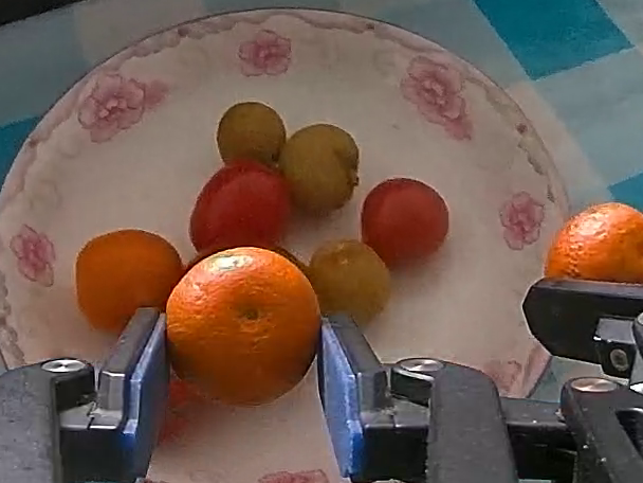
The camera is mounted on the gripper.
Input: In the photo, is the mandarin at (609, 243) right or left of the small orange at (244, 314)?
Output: Right
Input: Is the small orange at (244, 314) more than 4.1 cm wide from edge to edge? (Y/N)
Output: N
